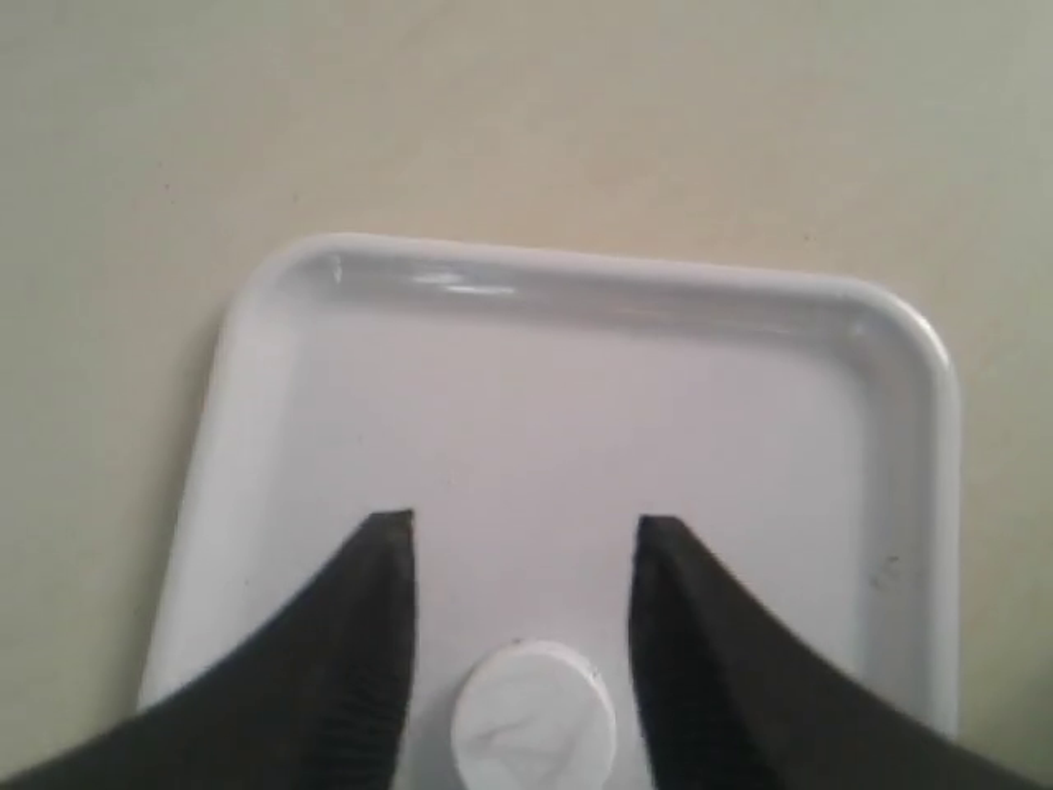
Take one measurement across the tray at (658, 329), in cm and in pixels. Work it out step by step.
Actual span ≈ 20.7 cm
Edge pixels: (184, 494), (957, 563)
Span in the image = √((957 - 184)² + (563 - 494)²) = 776 px
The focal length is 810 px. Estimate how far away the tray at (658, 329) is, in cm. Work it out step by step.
Distance from the camera = focal length × actual span / span in the image = 810 × 20.7 / 776 = 21.6 cm
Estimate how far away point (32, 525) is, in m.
0.23
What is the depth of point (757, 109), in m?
0.24
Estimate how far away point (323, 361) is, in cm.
23.6
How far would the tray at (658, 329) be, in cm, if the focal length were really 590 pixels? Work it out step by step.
Distance from the camera = focal length × actual span / span in the image = 590 × 20.7 / 776 = 15.7 cm
